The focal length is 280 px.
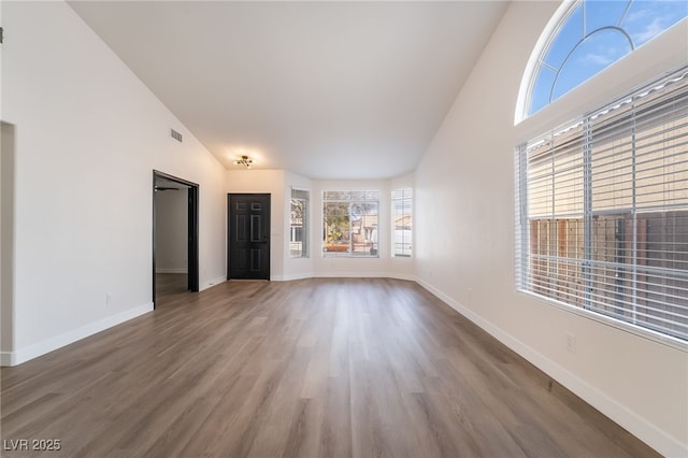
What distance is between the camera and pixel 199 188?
5.48 m

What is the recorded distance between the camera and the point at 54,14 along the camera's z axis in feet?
8.96

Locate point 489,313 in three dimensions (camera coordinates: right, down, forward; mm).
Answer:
(1666, 965, 3156)

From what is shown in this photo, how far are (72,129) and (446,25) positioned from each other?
13.6ft

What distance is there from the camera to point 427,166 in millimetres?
5688

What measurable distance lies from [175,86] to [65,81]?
1.36 meters

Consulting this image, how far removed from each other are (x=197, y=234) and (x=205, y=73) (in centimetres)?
294

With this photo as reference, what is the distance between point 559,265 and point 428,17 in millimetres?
2741

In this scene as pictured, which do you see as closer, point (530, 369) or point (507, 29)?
point (530, 369)

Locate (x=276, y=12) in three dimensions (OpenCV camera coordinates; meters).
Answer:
(-0.72, -2.31, 2.94)

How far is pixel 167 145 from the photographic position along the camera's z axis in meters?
4.49

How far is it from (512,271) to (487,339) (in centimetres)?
81

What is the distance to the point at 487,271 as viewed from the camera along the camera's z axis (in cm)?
322

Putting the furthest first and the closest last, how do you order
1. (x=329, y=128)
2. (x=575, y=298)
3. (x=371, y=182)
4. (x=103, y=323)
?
(x=371, y=182) > (x=329, y=128) > (x=103, y=323) > (x=575, y=298)

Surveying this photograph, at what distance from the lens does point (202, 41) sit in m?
3.31

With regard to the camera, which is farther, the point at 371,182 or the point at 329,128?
the point at 371,182

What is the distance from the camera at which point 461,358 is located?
252 centimetres

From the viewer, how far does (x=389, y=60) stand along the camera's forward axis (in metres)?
3.45

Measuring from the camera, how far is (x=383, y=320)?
3625 millimetres

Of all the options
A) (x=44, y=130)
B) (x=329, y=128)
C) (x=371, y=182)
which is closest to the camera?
(x=44, y=130)

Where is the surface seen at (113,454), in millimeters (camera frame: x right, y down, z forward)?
(-1178, 1150, 1409)

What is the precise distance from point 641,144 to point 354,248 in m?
6.09

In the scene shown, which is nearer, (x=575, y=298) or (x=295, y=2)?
(x=575, y=298)
